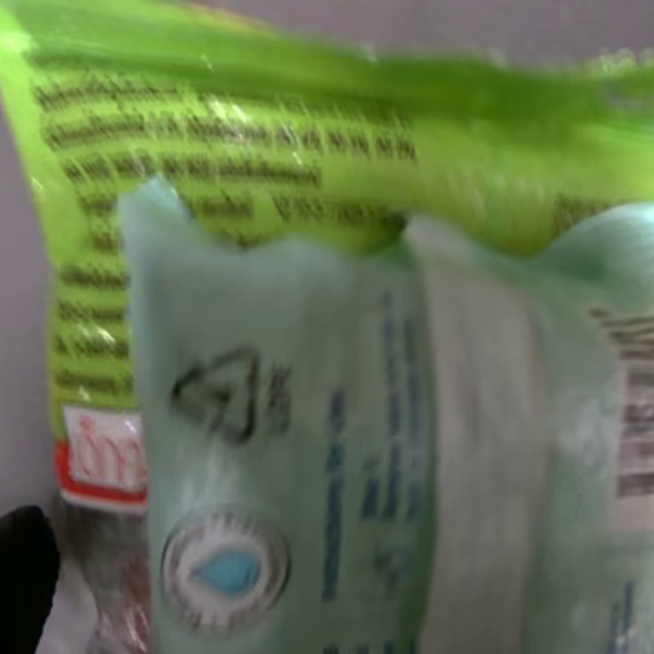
**Question:** Could you work out how far sideways the hand needs to shift to line up with the packet at 409,375?
**Answer:** 0.008 m to the right.

